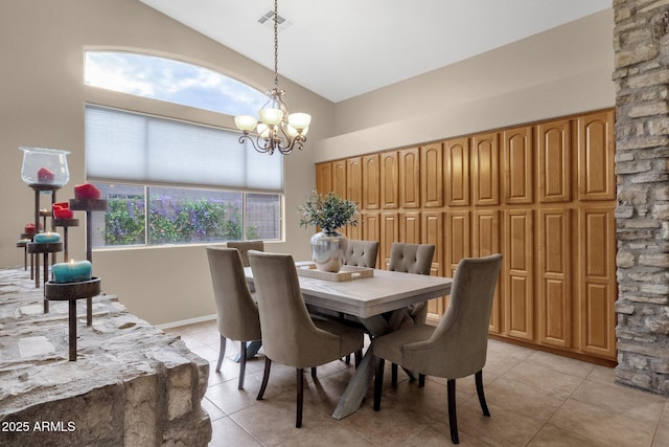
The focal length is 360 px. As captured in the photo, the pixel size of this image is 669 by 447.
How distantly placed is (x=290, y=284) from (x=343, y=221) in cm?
86

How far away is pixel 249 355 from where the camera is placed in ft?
10.5

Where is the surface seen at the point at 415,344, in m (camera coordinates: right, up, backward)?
(0.48, -0.72, -2.12)

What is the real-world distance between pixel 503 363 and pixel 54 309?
323 cm

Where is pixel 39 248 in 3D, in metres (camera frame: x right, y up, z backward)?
(-1.17, -0.10, -1.41)

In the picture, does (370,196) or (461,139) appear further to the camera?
(370,196)

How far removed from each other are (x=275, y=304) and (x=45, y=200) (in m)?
2.85

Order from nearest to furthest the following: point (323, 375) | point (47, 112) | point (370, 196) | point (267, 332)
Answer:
point (267, 332) → point (323, 375) → point (47, 112) → point (370, 196)

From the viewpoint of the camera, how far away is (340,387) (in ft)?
8.81

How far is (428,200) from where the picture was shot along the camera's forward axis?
4.20 m

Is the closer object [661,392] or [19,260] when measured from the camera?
[661,392]

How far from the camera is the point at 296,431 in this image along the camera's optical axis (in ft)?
6.96

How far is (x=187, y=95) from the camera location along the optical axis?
14.4 feet

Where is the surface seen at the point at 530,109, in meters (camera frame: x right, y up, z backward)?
(1.85, 1.08, -3.38)

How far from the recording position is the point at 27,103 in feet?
11.0

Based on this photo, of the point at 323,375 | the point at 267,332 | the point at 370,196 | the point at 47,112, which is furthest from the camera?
the point at 370,196

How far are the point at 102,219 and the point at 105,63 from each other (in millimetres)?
1672

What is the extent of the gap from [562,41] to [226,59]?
3836 mm

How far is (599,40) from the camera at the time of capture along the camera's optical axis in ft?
11.0

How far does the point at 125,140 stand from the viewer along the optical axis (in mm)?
3912

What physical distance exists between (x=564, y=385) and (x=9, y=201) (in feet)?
16.2

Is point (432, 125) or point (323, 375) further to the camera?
point (432, 125)

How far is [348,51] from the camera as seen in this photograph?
174 inches
